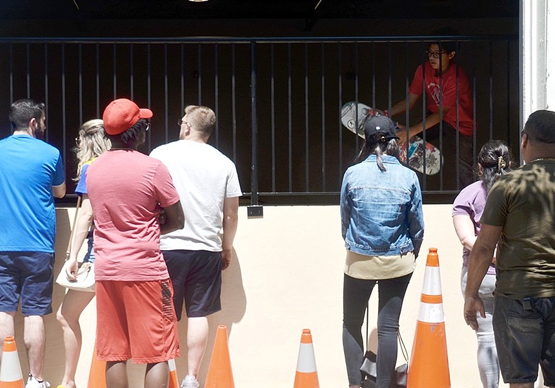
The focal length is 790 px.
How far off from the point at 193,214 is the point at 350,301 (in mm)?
1160

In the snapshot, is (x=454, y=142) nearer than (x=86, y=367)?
No

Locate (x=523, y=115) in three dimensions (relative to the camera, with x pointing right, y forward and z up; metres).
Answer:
(1.62, 5.23, 0.52)

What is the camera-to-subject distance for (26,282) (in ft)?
16.8

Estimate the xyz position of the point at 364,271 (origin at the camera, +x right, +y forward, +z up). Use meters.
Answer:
(0.54, 4.90, -0.48)

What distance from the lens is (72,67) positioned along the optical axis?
12885 mm

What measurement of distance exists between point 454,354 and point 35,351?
2.90 m

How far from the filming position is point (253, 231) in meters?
5.60

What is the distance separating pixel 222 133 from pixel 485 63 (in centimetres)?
424

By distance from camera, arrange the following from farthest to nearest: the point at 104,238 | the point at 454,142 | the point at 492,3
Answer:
the point at 492,3 > the point at 454,142 > the point at 104,238

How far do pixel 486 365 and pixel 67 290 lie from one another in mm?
2817

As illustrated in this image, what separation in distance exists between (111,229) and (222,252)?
1448mm

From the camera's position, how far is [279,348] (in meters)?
5.57

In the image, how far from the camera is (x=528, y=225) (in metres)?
3.68

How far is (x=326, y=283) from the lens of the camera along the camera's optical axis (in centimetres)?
560

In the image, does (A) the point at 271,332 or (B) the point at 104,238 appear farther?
(A) the point at 271,332

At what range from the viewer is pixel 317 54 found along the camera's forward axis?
12692mm

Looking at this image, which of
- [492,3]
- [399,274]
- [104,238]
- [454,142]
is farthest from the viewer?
[492,3]

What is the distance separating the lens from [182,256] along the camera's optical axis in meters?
5.08

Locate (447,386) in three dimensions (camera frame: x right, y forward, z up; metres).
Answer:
(1.09, 5.05, -1.24)

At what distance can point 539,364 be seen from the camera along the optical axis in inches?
154

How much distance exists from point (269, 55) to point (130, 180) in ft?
28.7
